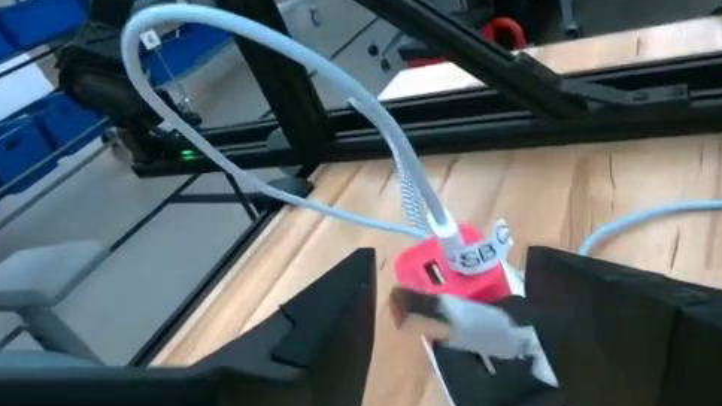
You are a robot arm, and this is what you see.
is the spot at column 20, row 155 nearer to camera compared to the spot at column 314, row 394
No.
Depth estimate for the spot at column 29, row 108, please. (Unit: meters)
About 3.07 m.
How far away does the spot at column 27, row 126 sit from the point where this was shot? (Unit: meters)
About 2.89 m.
